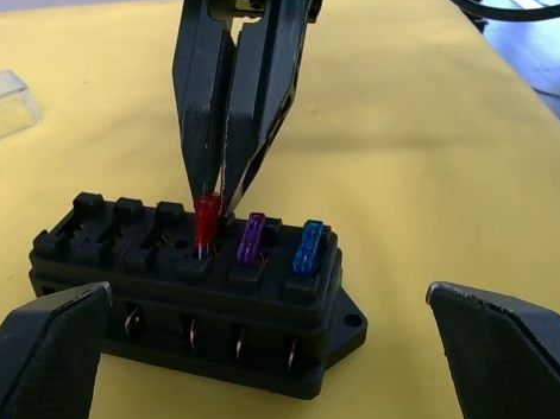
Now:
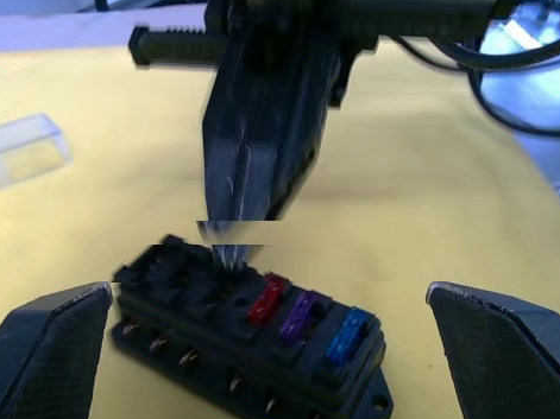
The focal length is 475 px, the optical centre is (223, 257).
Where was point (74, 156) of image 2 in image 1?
[44, 115]
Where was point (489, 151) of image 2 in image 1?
[488, 91]
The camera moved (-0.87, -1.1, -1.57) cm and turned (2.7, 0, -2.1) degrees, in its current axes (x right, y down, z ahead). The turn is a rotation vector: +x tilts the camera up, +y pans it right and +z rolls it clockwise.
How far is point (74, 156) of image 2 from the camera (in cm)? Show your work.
In image 1: (44, 115)
Lens distortion: small
With the camera's turn undone = (44, 115) rotated by (-2.7, 0, 2.1) degrees = (51, 133)
Shift in x = 51 − 74 = -23 px
Pixels from centre = 51 − 223 = -172 px
Depth = (focal length × move right − pixels from centre × move ahead) ÷ shift = (475 × (-0.87) − (-172) × (-1.57)) ÷ (-23) = (-413.25 − 270.04) ÷ (-23) = -683.29 ÷ (-23) = 29.7 cm
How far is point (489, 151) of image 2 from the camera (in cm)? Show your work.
In image 1: (488, 91)
Lens distortion: small
With the camera's turn undone = (488, 91) rotated by (-2.7, 0, 2.1) degrees = (490, 125)
Shift in y = 125 − 151 = -26 px
Pixels from centre = 125 − 257 = -132 px
Depth = (focal length × move down − pixels from centre × move ahead) ÷ shift = (475 × (-1.1) − (-132) × (-1.57)) ÷ (-26) = (-522.5 − 207.24) ÷ (-26) = -729.74 ÷ (-26) = 28.1 cm
